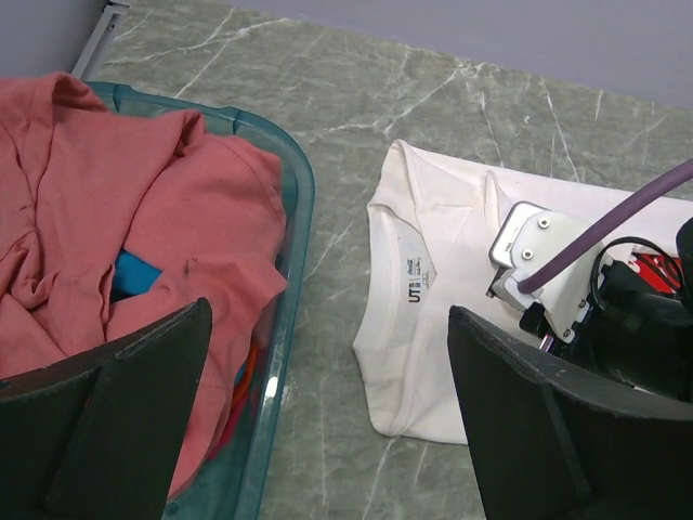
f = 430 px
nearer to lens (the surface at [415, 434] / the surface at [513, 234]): The surface at [513, 234]
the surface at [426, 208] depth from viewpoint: 43.9 centimeters
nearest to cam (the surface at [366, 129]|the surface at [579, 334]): The surface at [579, 334]
